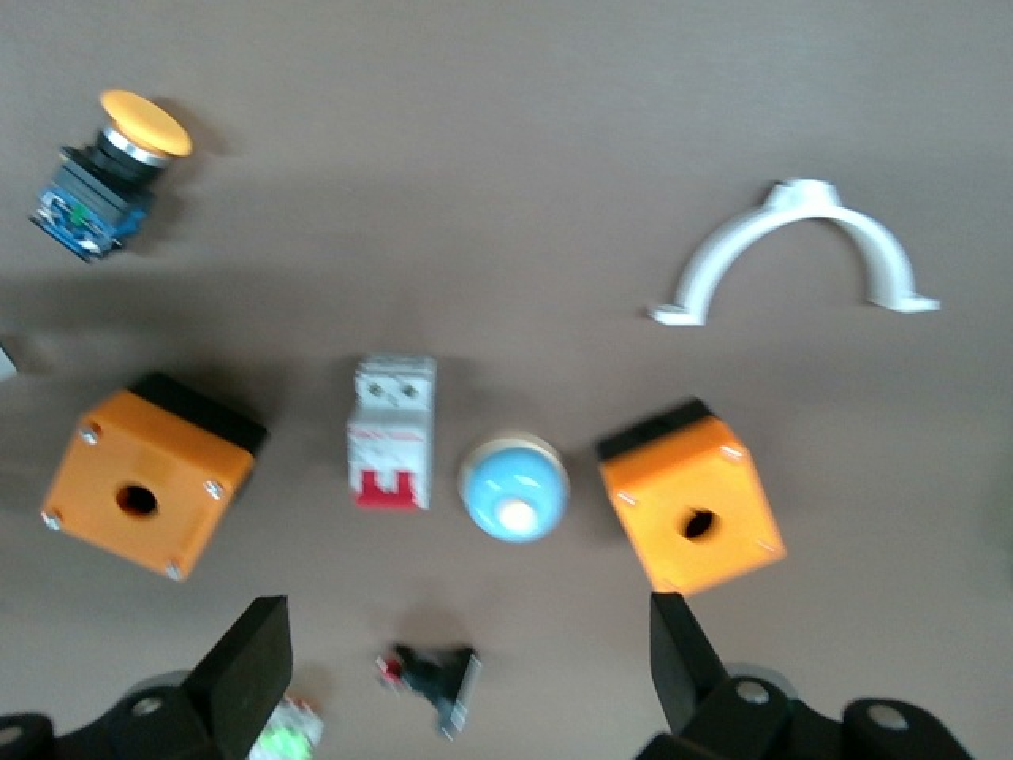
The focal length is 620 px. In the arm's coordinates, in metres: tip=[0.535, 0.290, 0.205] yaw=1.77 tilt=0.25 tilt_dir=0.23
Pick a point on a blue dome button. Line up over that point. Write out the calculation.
Blue dome button: pixel (513, 486)
Where the gripper would land: (484, 358)
Offset right in the picture ≈ 0.015 m
Offset up in the picture ≈ -0.063 m
Picture right, in the arm's axes = (cos(yaw), sin(yaw)) = (cos(1.77), sin(1.77)) = (-0.198, 0.980)
Picture up, in the arm's axes = (-sin(yaw), cos(yaw)) = (-0.980, -0.198)
Move = offset right × picture right + offset up × picture up = 0.015 × (-0.198, 0.980) + (-0.063) × (-0.980, -0.198) = (0.059, 0.027) m
Target = tip + move = (0.535, 0.290) + (0.059, 0.027) = (0.594, 0.317) m
Distance to move = √(0.059² + 0.027²) = 0.065 m
Lined up before the move (within 0.02 m)? 0.065 ≥ 0.02, so no
